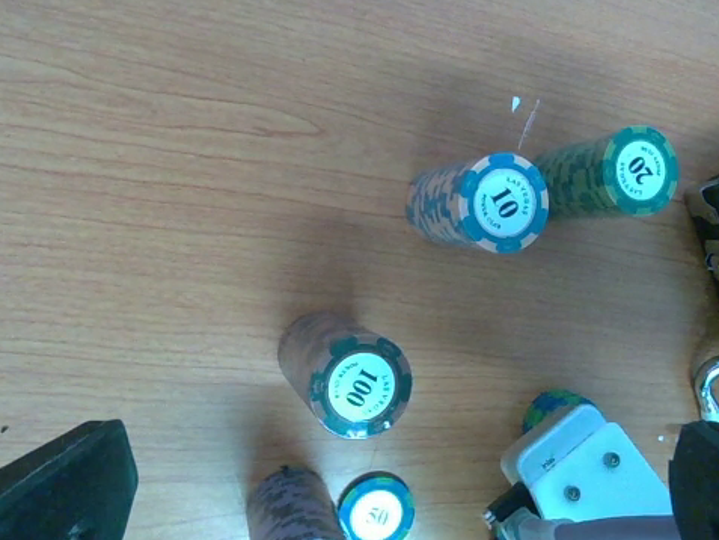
For the fingers to line up with the chip @ (376, 509), the hand should shift 1.3 centimetres left.
Moving straight along its axis, the tool tip reaches the level of the chip @ (376, 509) after 13.6 centimetres.
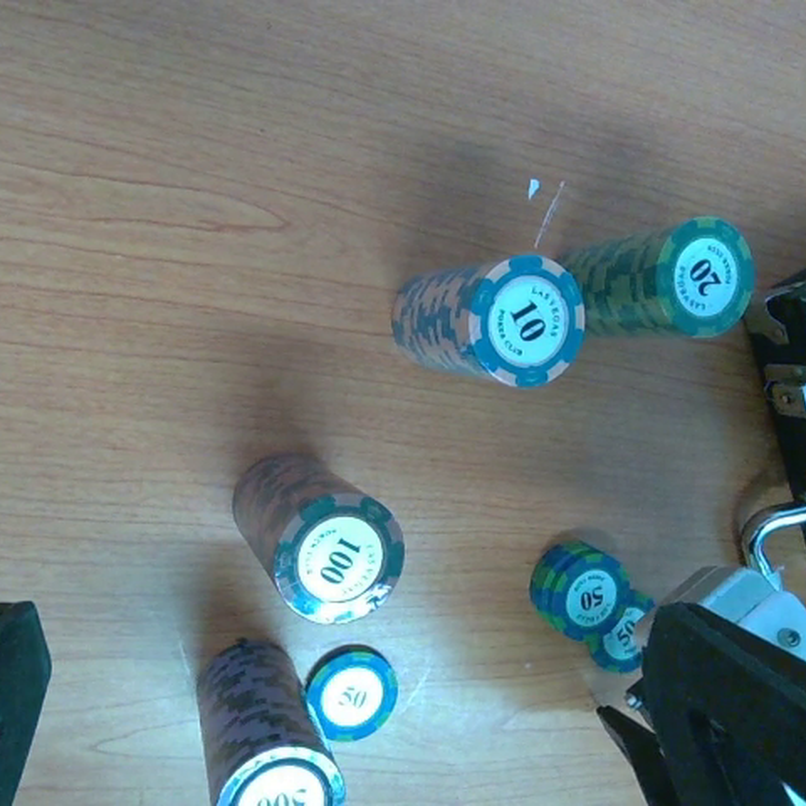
For the fingers to line up with the blue-green chip @ (353, 689), the hand should shift 0.3 centimetres right.
Moving straight along its axis, the tool tip reaches the level of the blue-green chip @ (353, 689) after 12.2 centimetres.
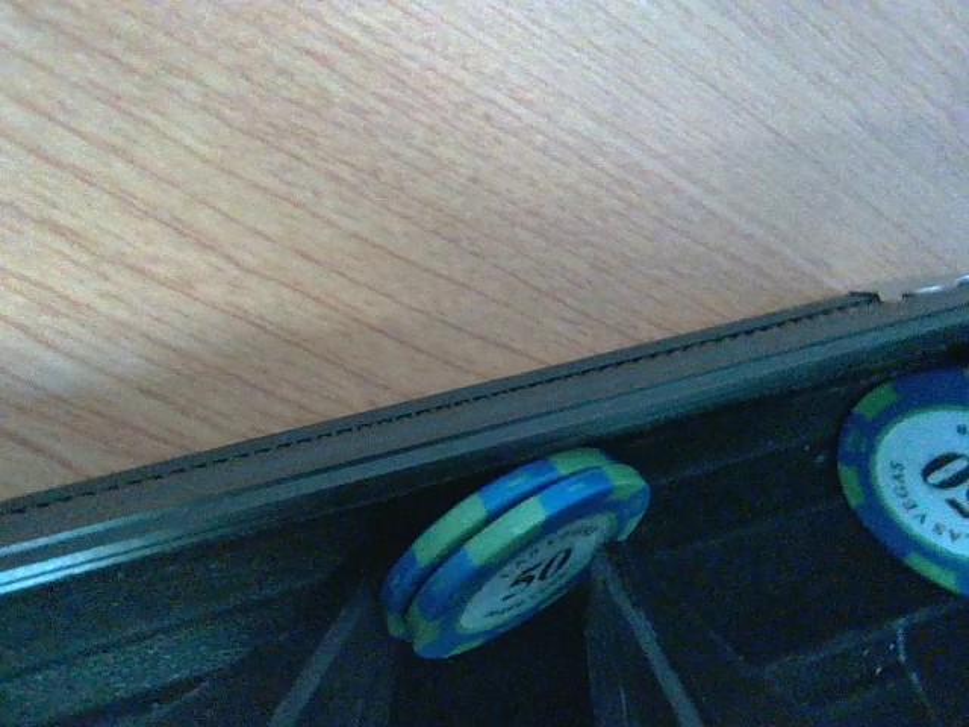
For the fingers to line up with the chip @ (903, 450), the hand should shift 7.1 centimetres right.
Moving straight along its axis, the tool tip reaches the level of the chip @ (903, 450) after 1.5 centimetres.
